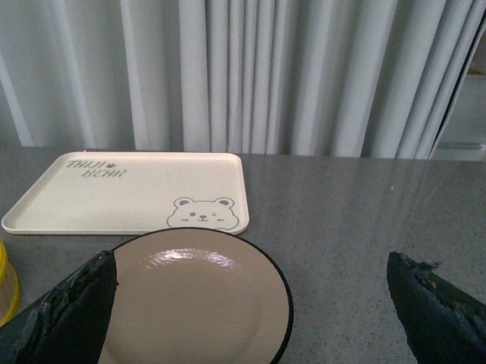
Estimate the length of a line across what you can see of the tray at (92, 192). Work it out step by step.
True span ≈ 37.8 cm
Opposite edges: (26, 193), (245, 193)
Span in the image = 245 - 26 = 219 px
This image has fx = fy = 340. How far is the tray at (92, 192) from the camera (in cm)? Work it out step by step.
Depth = focal length * true span / span in the image = 340 * 37.8 / 219 = 58.7 cm
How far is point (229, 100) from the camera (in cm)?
67.7
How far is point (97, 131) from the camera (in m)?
0.735
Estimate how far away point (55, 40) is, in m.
0.654
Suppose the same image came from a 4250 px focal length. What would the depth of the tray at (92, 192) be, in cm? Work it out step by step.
Depth = focal length * true span / span in the image = 4250 * 37.8 / 219 = 733.6 cm
